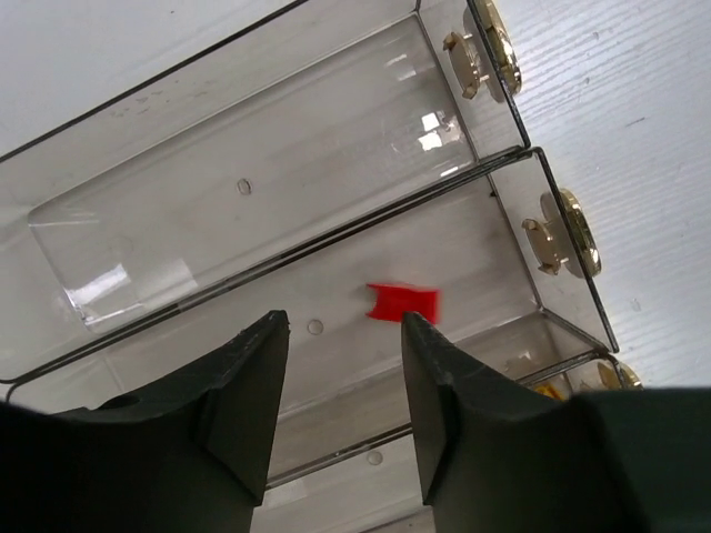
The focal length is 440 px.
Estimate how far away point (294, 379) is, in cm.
22.9
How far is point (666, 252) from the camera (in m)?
0.209
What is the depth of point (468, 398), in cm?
7.4
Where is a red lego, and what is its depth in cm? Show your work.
Pixel: (402, 303)
Edge pixels: (375, 301), (439, 305)
Size in the image = √((439 − 375)² + (305 − 301)²) = 64 px
True size ≈ 3.2 cm
Depth = focal length × true size / size in the image = 440 × 3.2 / 64 = 22.0 cm
